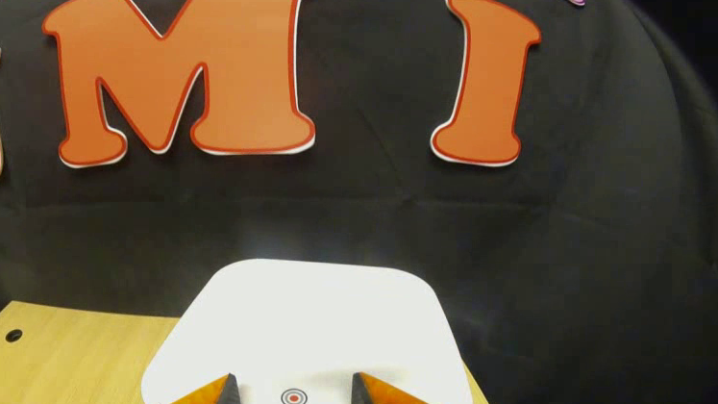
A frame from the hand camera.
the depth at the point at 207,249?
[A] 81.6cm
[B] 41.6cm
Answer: B
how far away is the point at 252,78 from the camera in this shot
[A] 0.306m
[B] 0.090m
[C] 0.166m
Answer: A
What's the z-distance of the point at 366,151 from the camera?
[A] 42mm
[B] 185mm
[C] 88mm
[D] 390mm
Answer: D
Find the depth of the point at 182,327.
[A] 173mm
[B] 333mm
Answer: A
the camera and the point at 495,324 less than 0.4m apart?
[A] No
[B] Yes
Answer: A
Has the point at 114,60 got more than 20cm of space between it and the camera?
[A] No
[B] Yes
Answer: B
